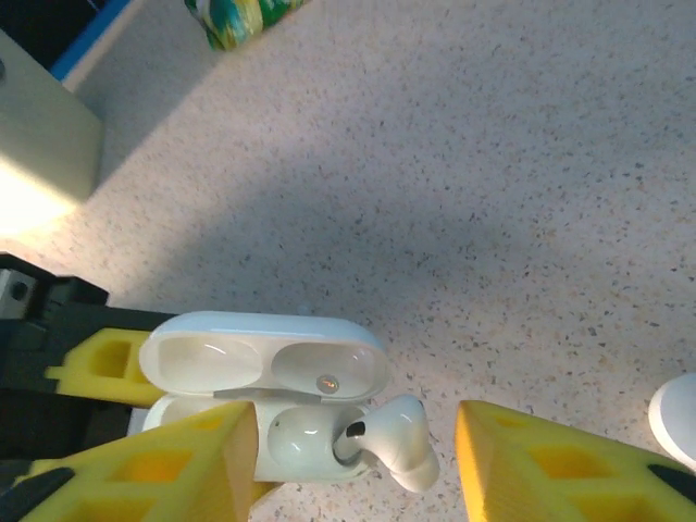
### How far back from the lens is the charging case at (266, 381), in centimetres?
10.6 centimetres

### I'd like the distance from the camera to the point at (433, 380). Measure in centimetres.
23.4 centimetres

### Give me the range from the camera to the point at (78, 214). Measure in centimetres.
39.4 centimetres

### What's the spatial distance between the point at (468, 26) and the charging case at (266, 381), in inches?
13.3 inches

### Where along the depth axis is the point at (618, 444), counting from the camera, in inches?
2.7 inches

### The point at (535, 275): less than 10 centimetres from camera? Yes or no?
No

